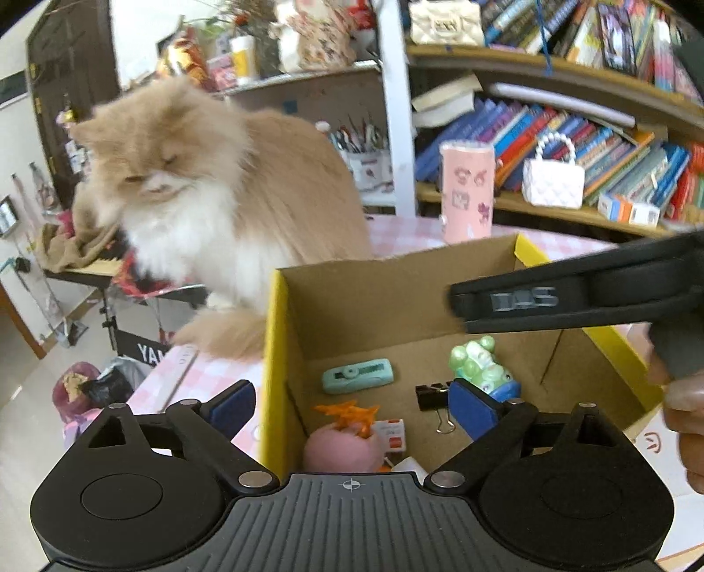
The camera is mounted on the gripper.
I'd like the distance from the camera to the clip at [434, 396]. Reply in plain English.
The camera is separated from the clip at [434, 396] by 27.9 cm.
nearer the camera? the box at [396, 308] or the surface at [607, 227]
Reply in plain English.
In the depth comparison of the box at [396, 308] and the surface at [607, 227], the closer one is the box at [396, 308].
In this picture, how far from the camera is the cat at [211, 185]? Reply in plain English.
Measured from the camera, the cat at [211, 185] is 28.2 cm away.
Farther one, the surface at [570, 419] or the pink ball at [341, 449]? Reply in plain English.
Of the surface at [570, 419] and the pink ball at [341, 449], the one farther from the camera is the pink ball at [341, 449].
distance from the clip at [434, 396] to the cat at [211, 185]? Reply in plain English.
The distance separating the clip at [434, 396] and the cat at [211, 185] is roughly 28.7 cm.
whether the mint cutter at [357, 375] is farther from the viewer than the surface at [540, 67]
Return a boolean.
false
Which is further into the scene, the surface at [598, 374] or the surface at [257, 257]? Reply in plain English.
Seen from the camera, of the surface at [598, 374] and the surface at [257, 257] the further one is the surface at [257, 257].
what depth is the surface at [111, 298] at
Reply in plain English.
The distance from the camera to the surface at [111, 298] comes out to 52.4 cm.
